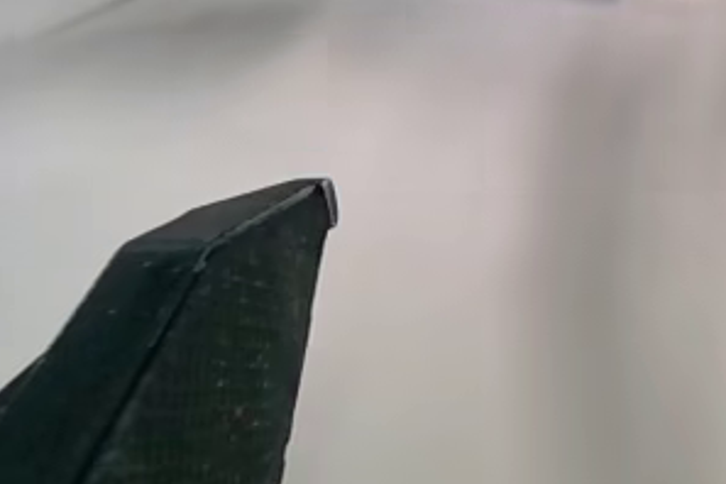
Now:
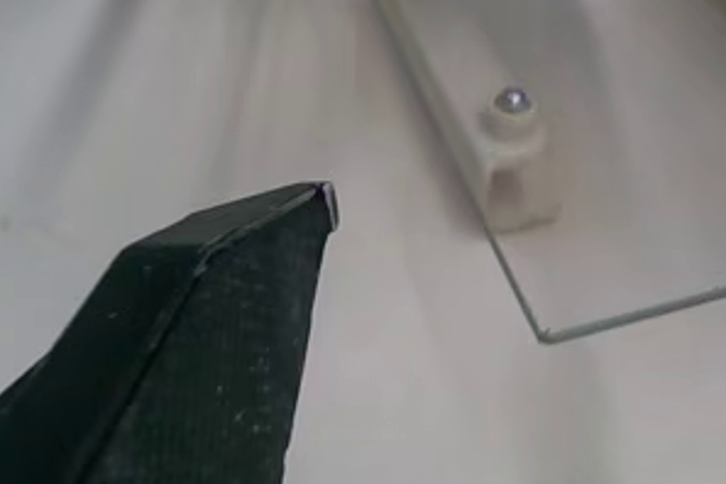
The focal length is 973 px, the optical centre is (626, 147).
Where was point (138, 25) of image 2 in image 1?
hidden
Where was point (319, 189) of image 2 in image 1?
on the gripper
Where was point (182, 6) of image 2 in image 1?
hidden
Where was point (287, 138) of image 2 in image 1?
out of view
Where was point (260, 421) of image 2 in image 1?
on the gripper
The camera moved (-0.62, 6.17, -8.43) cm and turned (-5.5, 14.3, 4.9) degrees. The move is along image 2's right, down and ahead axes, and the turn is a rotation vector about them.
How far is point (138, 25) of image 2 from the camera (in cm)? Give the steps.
Match in image 1: hidden, so can't triangulate
Depth: about 30.3 cm
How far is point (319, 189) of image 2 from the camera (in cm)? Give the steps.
Match in image 1: it moves with the camera, so can't triangulate
Depth: about 9.8 cm
